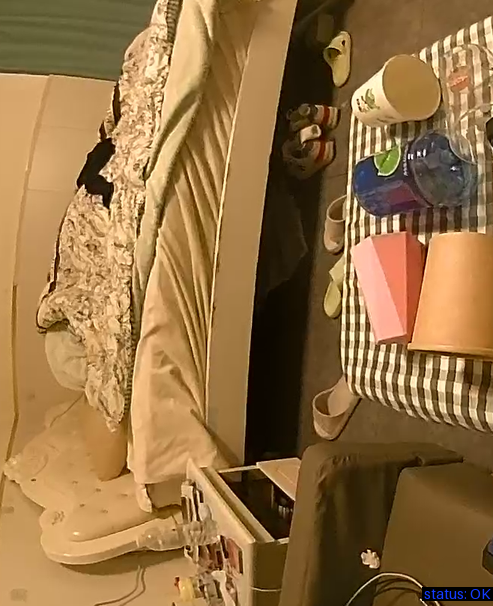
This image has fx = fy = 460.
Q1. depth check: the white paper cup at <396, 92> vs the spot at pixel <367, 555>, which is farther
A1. the spot at pixel <367, 555>

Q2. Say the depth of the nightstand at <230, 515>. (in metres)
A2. approx. 1.020 m

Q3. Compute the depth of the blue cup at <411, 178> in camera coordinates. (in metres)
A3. approx. 0.359 m

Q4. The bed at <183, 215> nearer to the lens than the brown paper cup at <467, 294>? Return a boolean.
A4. false

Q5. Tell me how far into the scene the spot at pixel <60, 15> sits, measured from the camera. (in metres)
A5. approx. 2.506 m

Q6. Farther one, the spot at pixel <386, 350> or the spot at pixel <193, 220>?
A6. the spot at pixel <193, 220>

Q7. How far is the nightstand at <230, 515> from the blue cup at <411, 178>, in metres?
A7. approx. 0.917 m

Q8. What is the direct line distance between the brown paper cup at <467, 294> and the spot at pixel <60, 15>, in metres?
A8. approx. 3.309 m

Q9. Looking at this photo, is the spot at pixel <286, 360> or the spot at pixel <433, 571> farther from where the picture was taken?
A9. the spot at pixel <286, 360>

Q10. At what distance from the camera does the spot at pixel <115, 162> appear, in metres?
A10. approx. 1.731 m

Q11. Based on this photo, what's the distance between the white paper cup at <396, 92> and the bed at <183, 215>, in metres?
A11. approx. 1.034 m

